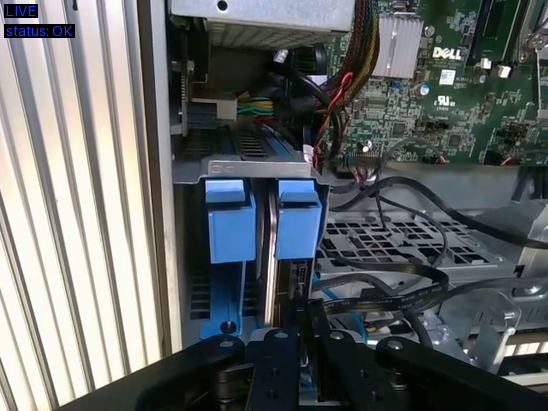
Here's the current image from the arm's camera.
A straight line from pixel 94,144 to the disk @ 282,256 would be 0.204 metres long.
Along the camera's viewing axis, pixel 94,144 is 0.275 metres out.
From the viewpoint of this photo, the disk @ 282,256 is 0.160 metres away.
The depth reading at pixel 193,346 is 0.096 metres.
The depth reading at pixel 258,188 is 0.161 metres.
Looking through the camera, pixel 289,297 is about 0.176 metres away.
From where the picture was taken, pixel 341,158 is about 0.292 metres away.
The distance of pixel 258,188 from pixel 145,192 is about 0.173 metres.
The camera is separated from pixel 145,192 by 0.298 metres.
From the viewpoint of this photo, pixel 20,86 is 0.250 metres away.
